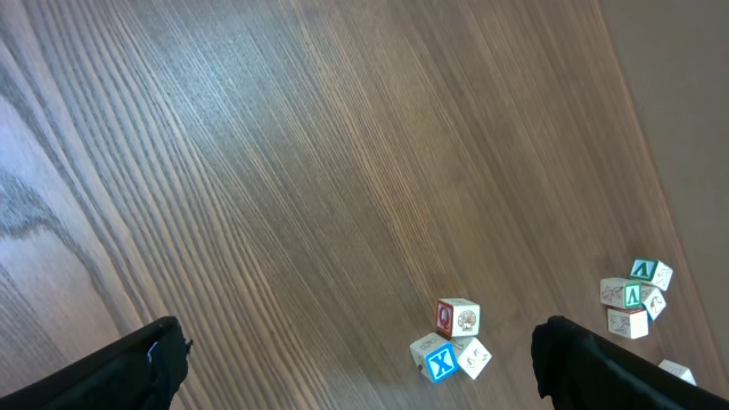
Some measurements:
Question: In the direction the gripper is pointing, how far off is the pale cube at <472, 353>? Tell me briefly.
Answer: Approx. 0.186 meters.

Question: How long is a straight line from the fingertips to the horse cube at <434, 357>? Tell me briefly.
Answer: My estimate: 0.275 meters.

Question: Left or right: where is the pale cube at <472, 353> relative to the jaws? Tell me briefly.
Answer: Right!

